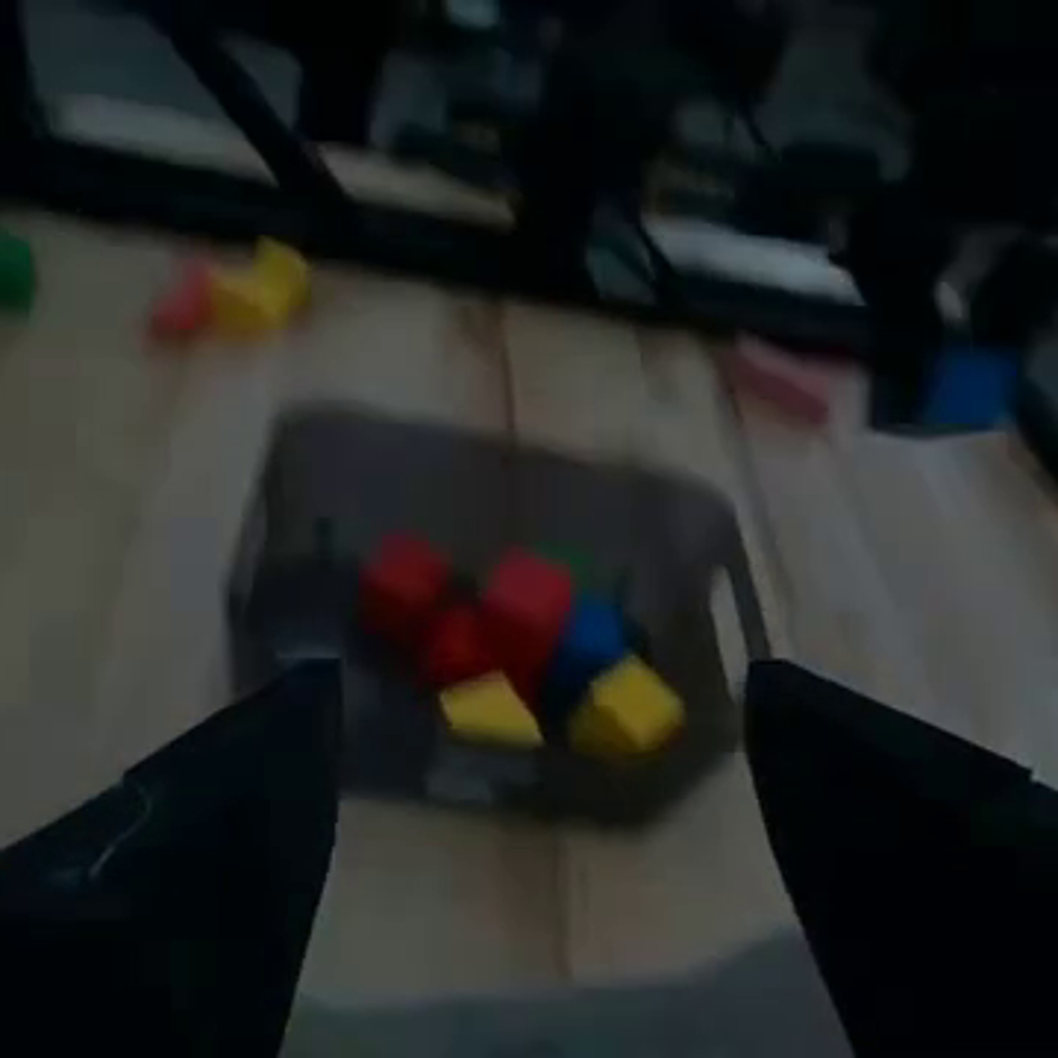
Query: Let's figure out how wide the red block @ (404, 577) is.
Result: About 33 millimeters across.
